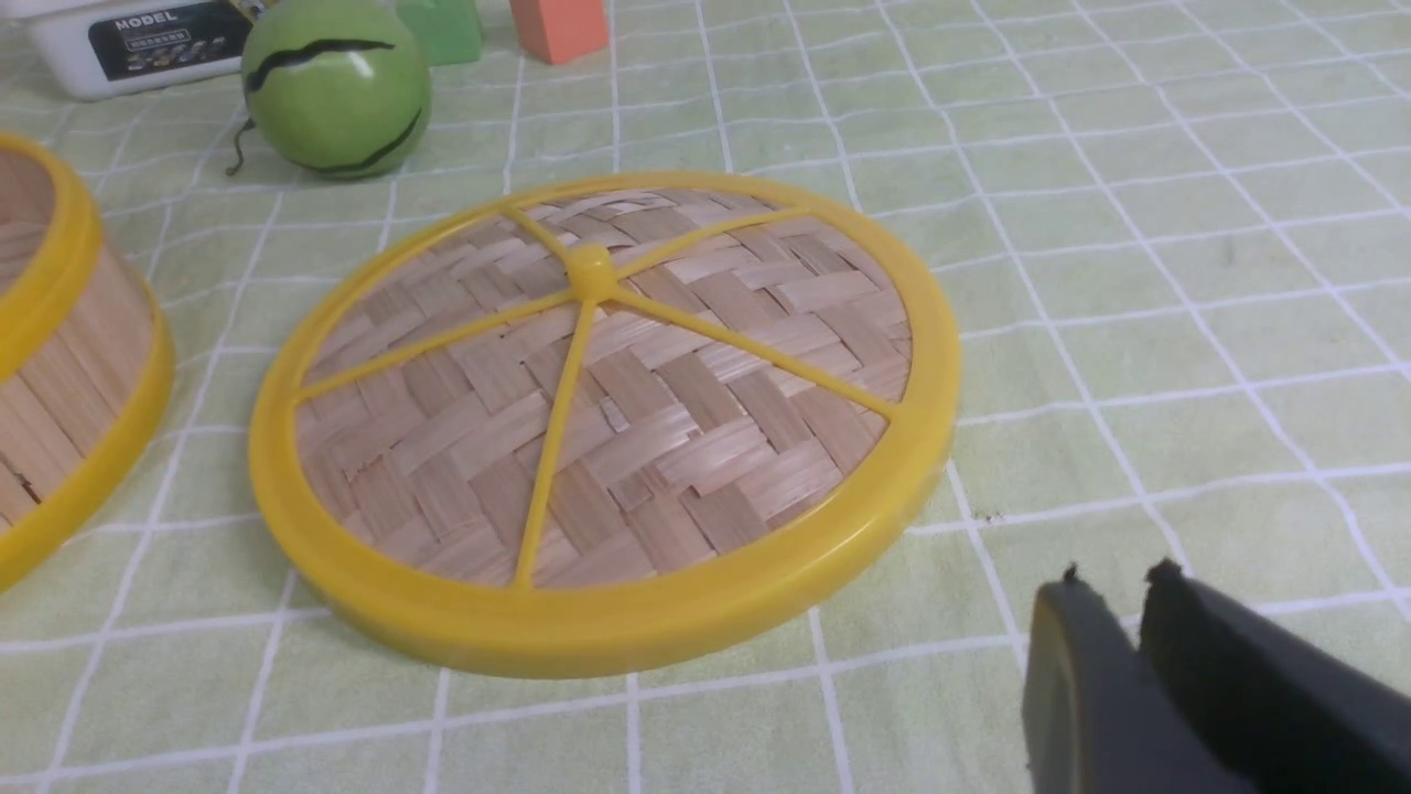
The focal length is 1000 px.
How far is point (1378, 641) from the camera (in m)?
0.249
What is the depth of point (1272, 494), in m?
0.285
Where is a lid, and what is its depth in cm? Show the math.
Pixel: (610, 382)
Endpoints: (292, 433), (956, 353)
Span in the image = sqrt((956 - 292)**2 + (433 - 353)**2) = 669 px
True span ~ 20.7 cm
Depth = focal length * true span / span in the image = 1000 * 20.7 / 669 = 30.9 cm
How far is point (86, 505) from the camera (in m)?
0.318
